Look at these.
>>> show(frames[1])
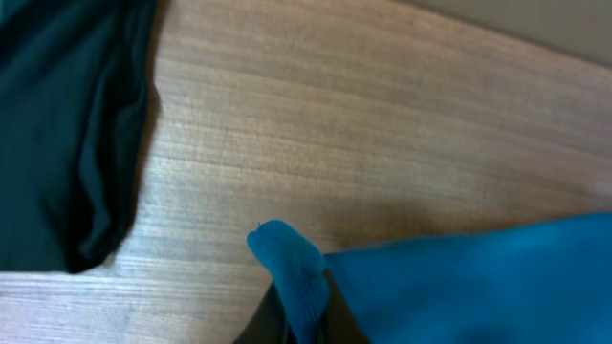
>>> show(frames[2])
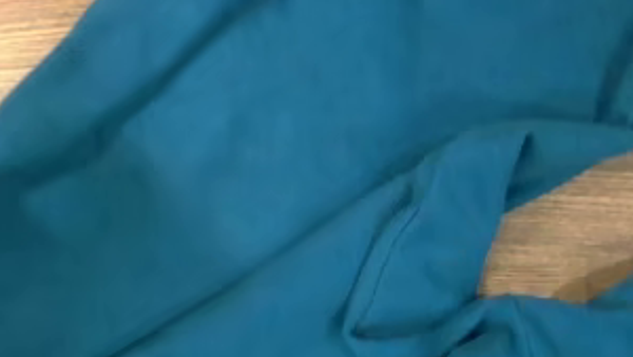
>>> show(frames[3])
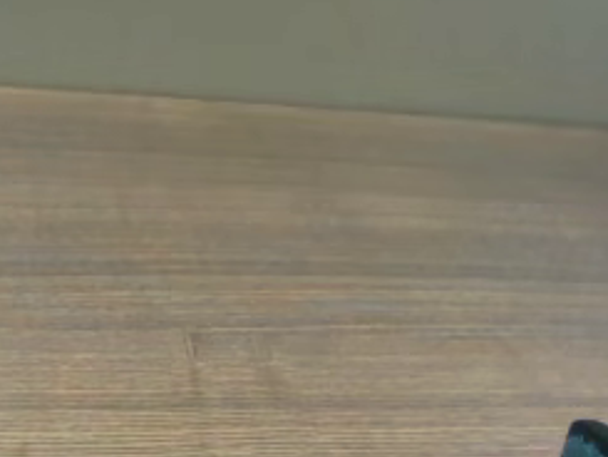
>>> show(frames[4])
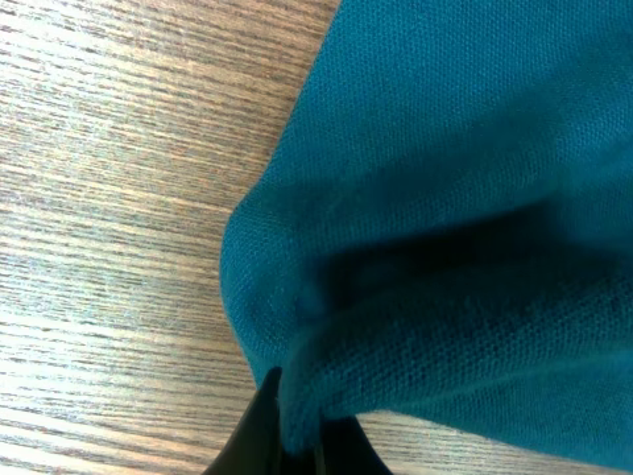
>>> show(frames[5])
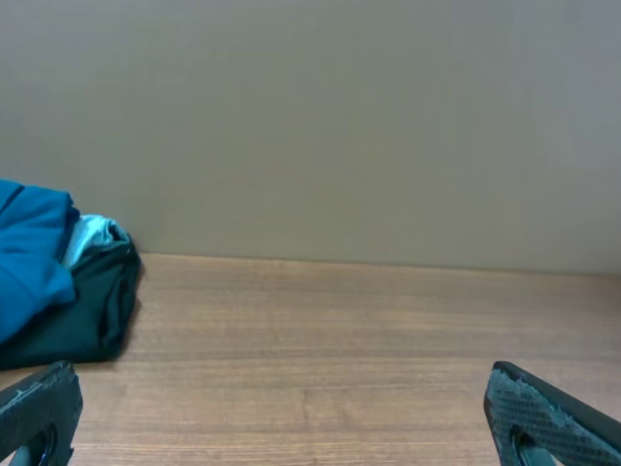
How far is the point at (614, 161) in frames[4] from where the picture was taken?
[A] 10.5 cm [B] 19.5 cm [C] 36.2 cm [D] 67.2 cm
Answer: [A] 10.5 cm
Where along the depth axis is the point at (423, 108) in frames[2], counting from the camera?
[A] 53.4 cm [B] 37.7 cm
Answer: [B] 37.7 cm
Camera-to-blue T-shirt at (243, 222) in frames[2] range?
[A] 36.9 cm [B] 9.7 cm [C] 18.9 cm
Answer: [A] 36.9 cm
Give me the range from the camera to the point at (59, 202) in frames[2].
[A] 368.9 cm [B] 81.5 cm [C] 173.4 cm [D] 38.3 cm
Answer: [D] 38.3 cm
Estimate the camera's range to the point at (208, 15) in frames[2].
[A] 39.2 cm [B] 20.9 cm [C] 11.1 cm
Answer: [A] 39.2 cm
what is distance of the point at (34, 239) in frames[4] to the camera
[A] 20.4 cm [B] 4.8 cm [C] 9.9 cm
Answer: [C] 9.9 cm
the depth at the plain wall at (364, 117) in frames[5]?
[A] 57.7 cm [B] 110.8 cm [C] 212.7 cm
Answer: [A] 57.7 cm
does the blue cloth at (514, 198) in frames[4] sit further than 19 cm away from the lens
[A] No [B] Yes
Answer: [A] No
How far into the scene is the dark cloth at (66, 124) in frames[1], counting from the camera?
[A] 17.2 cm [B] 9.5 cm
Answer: [A] 17.2 cm
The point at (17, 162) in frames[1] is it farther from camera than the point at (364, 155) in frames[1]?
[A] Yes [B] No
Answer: [B] No
